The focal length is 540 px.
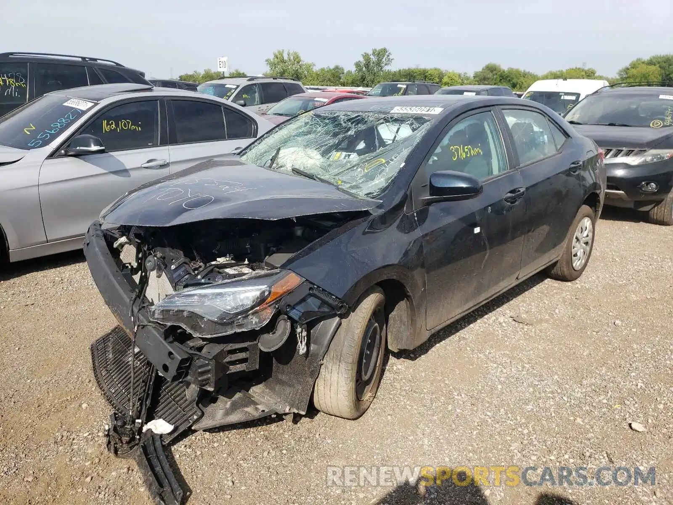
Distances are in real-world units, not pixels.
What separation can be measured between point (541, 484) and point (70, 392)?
8.82ft

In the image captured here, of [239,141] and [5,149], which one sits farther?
[239,141]

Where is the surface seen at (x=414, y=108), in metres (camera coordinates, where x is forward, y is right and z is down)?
(3.68, 0.53, -0.99)

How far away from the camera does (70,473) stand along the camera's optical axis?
2598 mm

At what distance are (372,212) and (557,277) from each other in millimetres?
2921

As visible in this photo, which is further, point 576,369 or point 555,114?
point 555,114

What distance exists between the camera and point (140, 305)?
2723 mm

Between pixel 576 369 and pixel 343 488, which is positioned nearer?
pixel 343 488

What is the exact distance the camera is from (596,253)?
19.7 feet

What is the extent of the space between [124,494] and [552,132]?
4.11 meters

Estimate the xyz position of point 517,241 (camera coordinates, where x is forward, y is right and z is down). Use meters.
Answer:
(3.89, 1.31, -0.08)

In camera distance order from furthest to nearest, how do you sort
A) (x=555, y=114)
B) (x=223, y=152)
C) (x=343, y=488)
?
(x=223, y=152)
(x=555, y=114)
(x=343, y=488)

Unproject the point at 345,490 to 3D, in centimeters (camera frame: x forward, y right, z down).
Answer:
(256, 5, 114)

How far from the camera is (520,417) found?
3137 mm

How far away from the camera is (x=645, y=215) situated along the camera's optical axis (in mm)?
7691

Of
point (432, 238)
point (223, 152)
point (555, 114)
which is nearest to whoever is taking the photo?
point (432, 238)

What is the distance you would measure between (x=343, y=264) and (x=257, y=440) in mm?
1071

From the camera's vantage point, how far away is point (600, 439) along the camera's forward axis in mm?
2957

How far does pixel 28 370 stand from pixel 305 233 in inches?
82.2

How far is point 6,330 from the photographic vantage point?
12.9ft

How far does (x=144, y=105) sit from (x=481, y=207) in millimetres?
3822

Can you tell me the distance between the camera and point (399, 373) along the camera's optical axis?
354 centimetres

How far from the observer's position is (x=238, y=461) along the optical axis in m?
2.72
